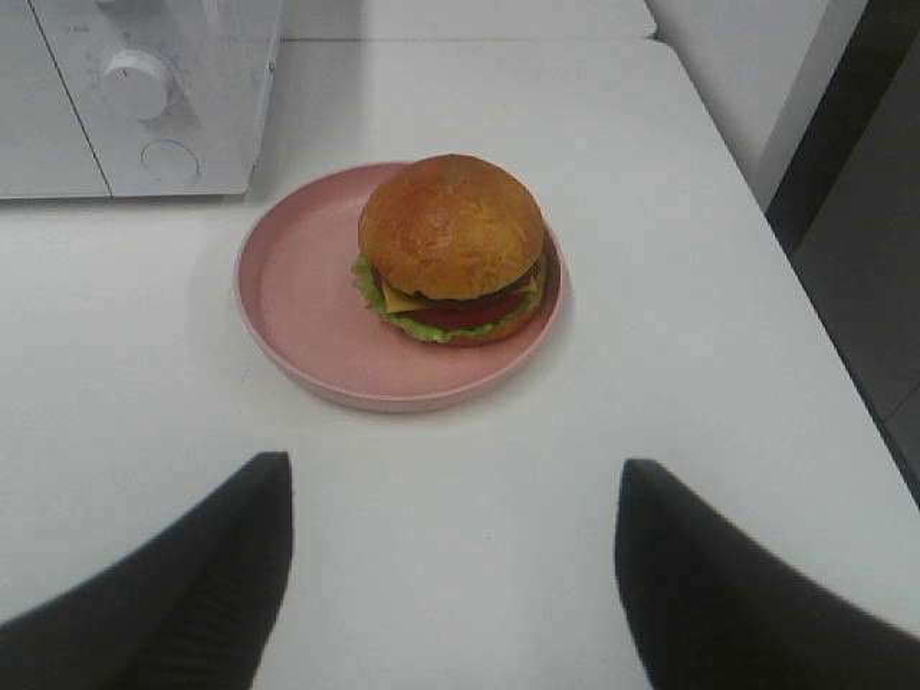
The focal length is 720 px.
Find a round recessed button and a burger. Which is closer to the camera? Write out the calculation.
Round recessed button: pixel (167, 158), depth ≈ 47.7 cm
Burger: pixel (449, 266), depth ≈ 38.8 cm
Compare the depths: 38.8 < 47.7
Closer to the camera: burger
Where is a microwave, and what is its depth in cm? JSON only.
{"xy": [132, 97], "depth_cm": 42.2}
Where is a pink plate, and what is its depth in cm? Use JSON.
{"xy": [308, 316], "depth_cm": 45.0}
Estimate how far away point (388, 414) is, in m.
0.408
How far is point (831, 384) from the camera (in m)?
0.425
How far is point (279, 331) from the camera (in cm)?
44.0
